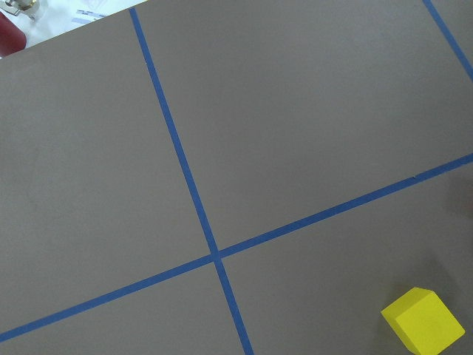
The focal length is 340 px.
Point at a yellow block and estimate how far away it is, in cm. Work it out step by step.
Position in the image: (423, 321)
Edge pixels: (400, 340), (445, 305)
Size in pixels = sqrt((445 - 400)^2 + (340 - 305)^2) = 57 px
True size ≈ 6.2 cm
Depth = focal length * true size / size in pixels = 340 * 6.2 / 57 = 37.0 cm
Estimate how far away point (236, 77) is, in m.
0.488
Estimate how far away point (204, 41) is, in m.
0.506
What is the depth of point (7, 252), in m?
0.463
